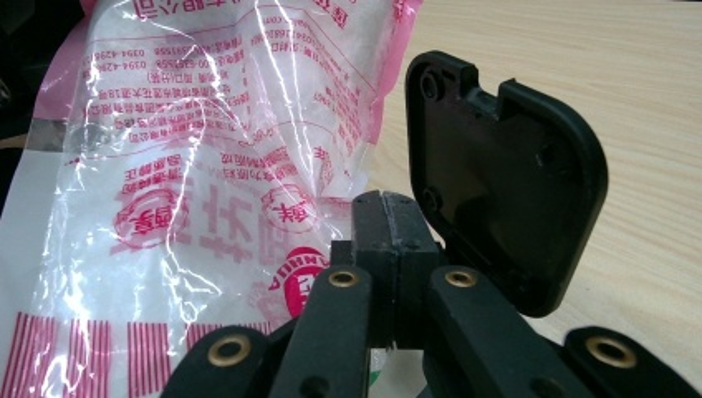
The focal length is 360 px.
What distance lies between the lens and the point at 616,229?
223mm

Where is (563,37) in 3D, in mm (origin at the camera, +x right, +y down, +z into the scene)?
(233, -176, 390)

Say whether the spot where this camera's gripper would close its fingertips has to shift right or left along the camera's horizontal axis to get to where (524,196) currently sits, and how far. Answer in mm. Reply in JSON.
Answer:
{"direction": "right", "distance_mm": 38}

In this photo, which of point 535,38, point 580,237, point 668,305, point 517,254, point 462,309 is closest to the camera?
point 462,309

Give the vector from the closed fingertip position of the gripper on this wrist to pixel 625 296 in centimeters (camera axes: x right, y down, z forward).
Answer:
(14.2, 4.7, 8.4)

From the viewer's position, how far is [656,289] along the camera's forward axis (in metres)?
0.19

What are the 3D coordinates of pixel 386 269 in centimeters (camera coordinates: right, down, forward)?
(0.8, 1.6, 8.1)

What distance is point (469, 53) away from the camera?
426 mm

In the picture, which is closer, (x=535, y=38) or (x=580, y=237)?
(x=580, y=237)

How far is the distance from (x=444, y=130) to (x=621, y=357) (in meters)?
0.08

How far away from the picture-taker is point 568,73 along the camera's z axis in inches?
13.54

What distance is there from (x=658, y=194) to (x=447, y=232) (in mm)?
182

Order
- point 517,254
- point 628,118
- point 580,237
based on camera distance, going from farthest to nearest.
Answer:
point 628,118 > point 517,254 > point 580,237

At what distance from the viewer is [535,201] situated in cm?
9.4

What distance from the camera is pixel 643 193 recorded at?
235 mm

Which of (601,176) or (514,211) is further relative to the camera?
(514,211)

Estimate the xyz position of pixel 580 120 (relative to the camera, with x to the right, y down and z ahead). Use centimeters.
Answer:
(4.8, -1.6, 7.5)

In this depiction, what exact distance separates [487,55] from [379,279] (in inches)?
15.91

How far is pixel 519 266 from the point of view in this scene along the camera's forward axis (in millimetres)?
112

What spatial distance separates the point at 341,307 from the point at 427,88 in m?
0.08

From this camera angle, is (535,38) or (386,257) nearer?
(386,257)

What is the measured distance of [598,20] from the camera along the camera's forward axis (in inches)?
15.49

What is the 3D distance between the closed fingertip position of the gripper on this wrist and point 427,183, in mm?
44

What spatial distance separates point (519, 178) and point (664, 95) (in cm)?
29.5

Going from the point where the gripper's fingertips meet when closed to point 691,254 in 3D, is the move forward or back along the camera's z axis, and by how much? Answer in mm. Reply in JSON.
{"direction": "forward", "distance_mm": 89}

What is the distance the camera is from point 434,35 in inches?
19.08

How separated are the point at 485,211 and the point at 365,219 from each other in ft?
0.15
